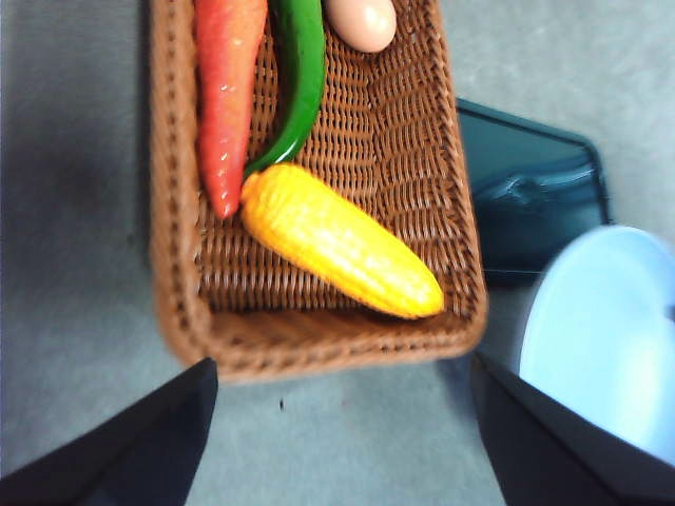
- Which is farther from the gripper's fingertips, the long red-orange vegetable located at (228, 84) or the orange-yellow corn located at (338, 247)?
- The long red-orange vegetable
- Is it the brown wicker basket located at (315, 348) or the green pepper located at (301, 74) that is closer to the gripper's fingertips?
- The brown wicker basket
